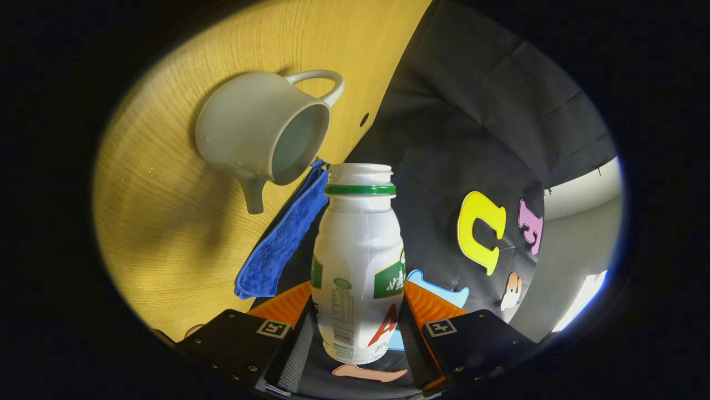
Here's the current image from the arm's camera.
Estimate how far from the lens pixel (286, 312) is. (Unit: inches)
3.0 inches
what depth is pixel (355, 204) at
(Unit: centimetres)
8.1 centimetres
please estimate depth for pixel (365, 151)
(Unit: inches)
23.2 inches
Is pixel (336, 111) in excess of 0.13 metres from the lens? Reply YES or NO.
YES
